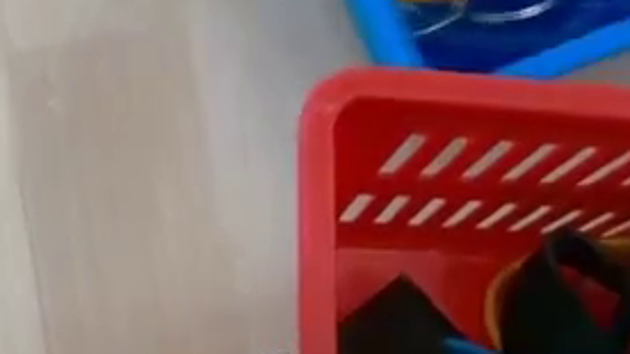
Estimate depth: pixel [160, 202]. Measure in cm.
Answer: roughly 17.7 cm
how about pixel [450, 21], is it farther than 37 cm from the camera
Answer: no
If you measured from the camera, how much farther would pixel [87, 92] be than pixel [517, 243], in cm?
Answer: roughly 3.2 cm
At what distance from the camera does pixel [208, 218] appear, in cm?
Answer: roughly 17.7 cm
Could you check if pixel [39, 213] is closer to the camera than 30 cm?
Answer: yes
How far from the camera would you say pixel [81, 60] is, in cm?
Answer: roughly 18.6 cm
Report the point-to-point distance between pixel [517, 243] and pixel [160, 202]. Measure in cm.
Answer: roughly 8.2 cm
